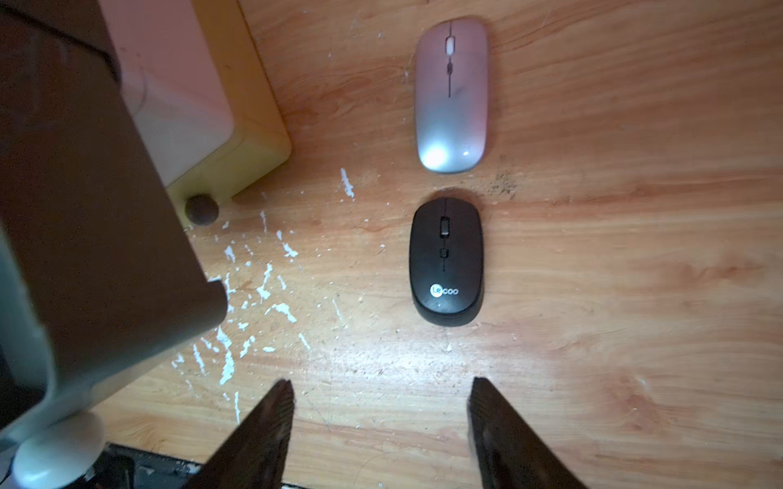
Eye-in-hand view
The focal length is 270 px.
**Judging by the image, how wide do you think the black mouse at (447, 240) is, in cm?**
5.7 cm.

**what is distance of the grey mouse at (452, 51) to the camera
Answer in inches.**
8.2 in.

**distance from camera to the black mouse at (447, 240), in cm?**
21.4 cm.

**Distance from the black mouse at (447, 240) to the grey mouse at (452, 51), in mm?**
133 mm.

